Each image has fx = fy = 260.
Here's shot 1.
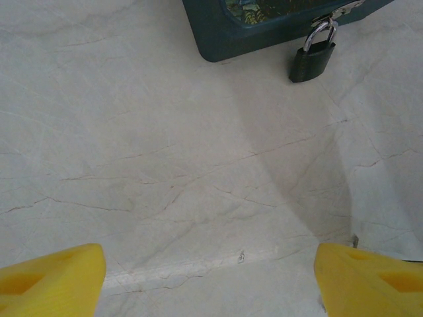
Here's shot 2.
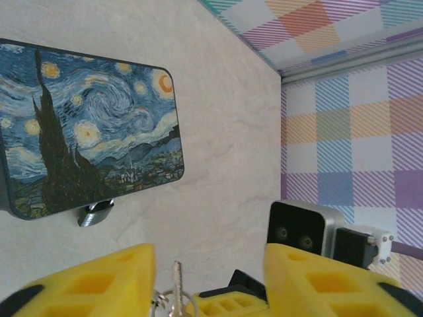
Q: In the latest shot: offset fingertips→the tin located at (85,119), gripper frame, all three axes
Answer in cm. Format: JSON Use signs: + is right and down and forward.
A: {"right_cm": -10.3, "down_cm": -0.7, "forward_cm": 14.3}
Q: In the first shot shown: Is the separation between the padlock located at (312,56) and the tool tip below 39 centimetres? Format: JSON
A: {"result": true}
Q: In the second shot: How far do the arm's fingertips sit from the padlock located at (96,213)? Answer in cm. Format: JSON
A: {"result_cm": 21.1}
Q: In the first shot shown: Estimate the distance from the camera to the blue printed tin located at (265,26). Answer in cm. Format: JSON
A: {"result_cm": 14.4}
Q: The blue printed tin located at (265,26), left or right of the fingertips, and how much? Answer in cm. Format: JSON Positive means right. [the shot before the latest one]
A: {"right_cm": 3.2}
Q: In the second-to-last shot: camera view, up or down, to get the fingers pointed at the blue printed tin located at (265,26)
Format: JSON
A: {"result": "up"}
